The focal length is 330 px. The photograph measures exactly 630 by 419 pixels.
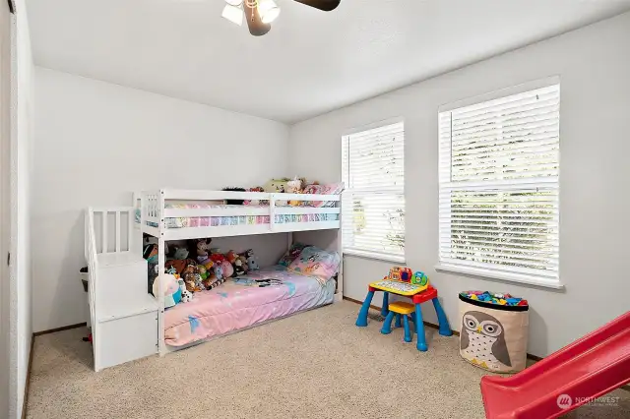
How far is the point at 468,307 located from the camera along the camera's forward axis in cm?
244

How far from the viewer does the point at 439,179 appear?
3.01 m

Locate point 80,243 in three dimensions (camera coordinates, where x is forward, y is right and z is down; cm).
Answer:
(305, -219, 32)

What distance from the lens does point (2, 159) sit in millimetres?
1330

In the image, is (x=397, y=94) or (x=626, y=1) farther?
(x=397, y=94)

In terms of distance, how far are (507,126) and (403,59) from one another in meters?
0.98

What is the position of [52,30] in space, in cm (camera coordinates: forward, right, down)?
(227, -181, -123)

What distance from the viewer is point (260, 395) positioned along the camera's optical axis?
1979mm

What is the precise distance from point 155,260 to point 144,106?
1613 mm

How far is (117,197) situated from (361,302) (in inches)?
111

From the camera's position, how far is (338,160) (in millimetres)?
4020

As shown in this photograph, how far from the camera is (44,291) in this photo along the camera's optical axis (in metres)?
2.90

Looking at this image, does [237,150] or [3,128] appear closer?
[3,128]

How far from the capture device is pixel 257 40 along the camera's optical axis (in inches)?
93.7

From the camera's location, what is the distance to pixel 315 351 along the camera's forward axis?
257cm

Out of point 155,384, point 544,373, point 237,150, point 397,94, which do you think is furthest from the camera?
point 237,150

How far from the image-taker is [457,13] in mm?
2043

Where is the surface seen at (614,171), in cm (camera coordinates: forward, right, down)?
(212, 194, -24)

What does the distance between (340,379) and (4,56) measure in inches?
95.7

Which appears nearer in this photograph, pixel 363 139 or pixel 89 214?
pixel 89 214

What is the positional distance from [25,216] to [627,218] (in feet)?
12.5

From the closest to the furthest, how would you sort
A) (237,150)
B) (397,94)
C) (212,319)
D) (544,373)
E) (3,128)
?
(3,128)
(544,373)
(212,319)
(397,94)
(237,150)

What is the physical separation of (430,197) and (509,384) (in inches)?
66.8
